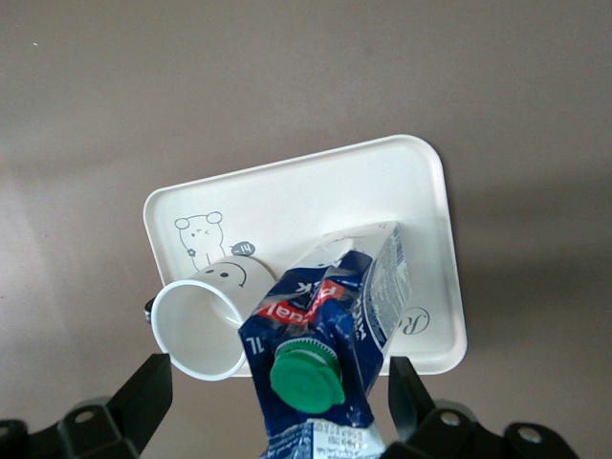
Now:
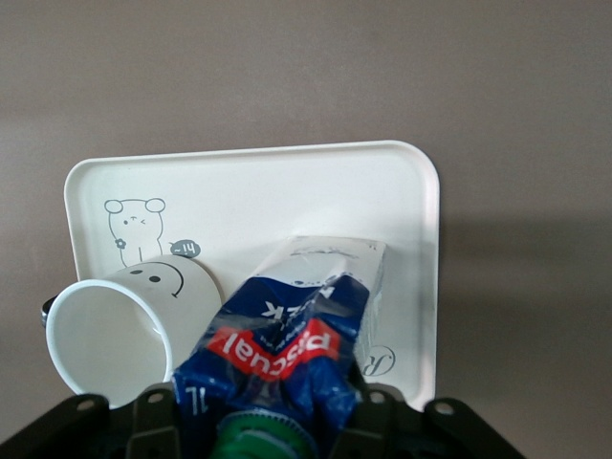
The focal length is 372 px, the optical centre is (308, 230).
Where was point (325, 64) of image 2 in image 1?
[332, 81]
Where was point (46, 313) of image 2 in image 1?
[148, 311]
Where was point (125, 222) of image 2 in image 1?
[193, 234]
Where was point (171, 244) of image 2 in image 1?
[231, 247]
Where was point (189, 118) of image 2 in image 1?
[231, 143]
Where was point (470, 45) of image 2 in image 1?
[451, 44]
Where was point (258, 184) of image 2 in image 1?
[293, 187]
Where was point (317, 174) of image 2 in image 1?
[340, 172]
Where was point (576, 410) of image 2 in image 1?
[597, 343]
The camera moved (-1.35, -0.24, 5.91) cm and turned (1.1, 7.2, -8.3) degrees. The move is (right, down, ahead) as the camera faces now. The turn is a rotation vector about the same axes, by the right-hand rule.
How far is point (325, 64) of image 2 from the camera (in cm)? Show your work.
Same point in image 1: (332, 81)
Lens distortion: small
With the camera's turn undone = (332, 81) rotated by (-1.1, -7.2, 8.3) degrees = (306, 91)
Parallax in y = 91 - 64 = 27 px
Pixels from centre = 91 - 230 = -139 px
Depth = (focal length × move down - pixels from centre × move ahead) / parallax = (372 × (-0.24) - (-139) × 5.91) / 27 = (-89.28 - (-821.49)) / 27 = 732.21 / 27 = 27.1 cm
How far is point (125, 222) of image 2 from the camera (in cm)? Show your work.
Same point in image 1: (193, 234)
Lens distortion: small
With the camera's turn undone = (193, 234) rotated by (-1.1, -7.2, 8.3) degrees = (140, 221)
Parallax in x = 140 - 125 = 15 px
Pixels from centre = 140 - 308 = -168 px
Depth = (focal length × move right - pixels from centre × move ahead) / parallax = (372 × (-1.35) - (-168) × 5.91) / 15 = (-502.2 - (-992.88)) / 15 = 490.68 / 15 = 32.7 cm
